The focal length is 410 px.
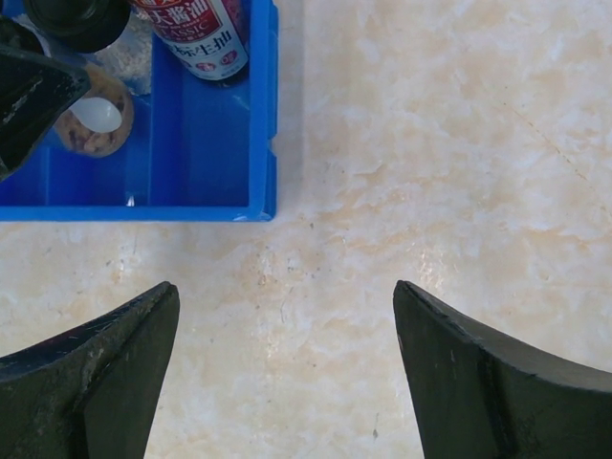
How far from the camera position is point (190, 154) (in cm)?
36.4

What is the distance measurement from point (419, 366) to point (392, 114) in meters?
0.272

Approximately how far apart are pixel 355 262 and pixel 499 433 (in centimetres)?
27.7

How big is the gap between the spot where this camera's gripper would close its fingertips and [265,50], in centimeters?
19.4

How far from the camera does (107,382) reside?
9.0cm

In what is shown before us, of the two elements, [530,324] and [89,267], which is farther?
[89,267]

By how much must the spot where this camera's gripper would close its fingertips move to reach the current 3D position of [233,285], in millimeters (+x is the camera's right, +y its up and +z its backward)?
(-56, -27, -212)

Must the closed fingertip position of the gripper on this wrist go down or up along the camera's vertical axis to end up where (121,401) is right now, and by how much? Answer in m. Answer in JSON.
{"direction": "down", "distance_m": 0.020}

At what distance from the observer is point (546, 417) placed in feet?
0.202

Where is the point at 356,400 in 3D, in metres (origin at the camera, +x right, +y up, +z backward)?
(0.042, -0.144, -0.348)

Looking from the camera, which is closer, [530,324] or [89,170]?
[530,324]

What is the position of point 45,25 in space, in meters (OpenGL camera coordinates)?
(-0.168, 0.132, -0.261)

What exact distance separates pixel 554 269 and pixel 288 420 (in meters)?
0.253

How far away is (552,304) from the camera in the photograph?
0.336 meters

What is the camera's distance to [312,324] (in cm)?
35.3

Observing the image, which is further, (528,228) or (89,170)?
(89,170)

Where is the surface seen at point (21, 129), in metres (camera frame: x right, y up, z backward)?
(-0.147, 0.052, -0.208)

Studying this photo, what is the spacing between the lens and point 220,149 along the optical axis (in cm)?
36.2

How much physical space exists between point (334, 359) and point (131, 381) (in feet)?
0.873

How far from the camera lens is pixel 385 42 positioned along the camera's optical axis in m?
0.355

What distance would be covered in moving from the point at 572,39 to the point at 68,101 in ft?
1.242

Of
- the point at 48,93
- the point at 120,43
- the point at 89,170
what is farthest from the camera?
the point at 89,170

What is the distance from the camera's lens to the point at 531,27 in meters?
0.344

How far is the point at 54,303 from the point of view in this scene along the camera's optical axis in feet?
1.232

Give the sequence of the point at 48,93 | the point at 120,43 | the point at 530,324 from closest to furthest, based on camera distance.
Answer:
the point at 48,93
the point at 120,43
the point at 530,324

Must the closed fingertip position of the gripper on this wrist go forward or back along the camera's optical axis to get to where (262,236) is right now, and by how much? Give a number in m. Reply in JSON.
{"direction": "forward", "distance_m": 0.211}

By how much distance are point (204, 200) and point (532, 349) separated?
311 millimetres
